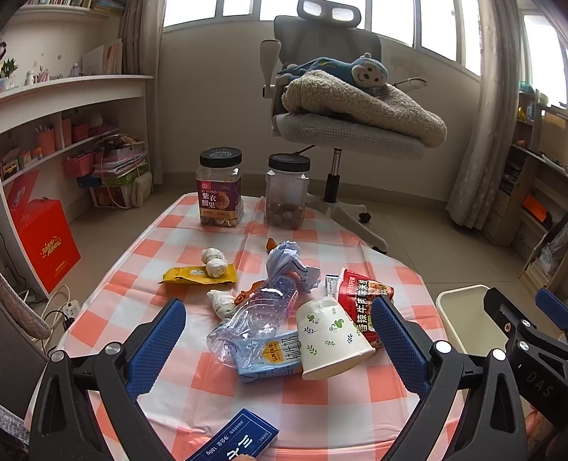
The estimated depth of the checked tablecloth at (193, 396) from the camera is 0.204 m.
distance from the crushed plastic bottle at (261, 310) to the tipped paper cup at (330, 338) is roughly 0.091 m
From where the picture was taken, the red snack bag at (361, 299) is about 0.293 m away.
